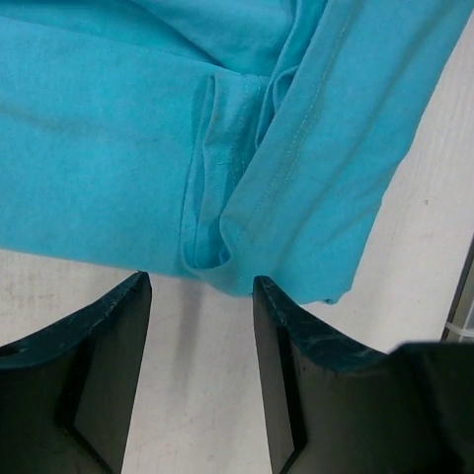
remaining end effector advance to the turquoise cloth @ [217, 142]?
0.060 m

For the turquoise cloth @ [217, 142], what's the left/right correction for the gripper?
right 0.007 m

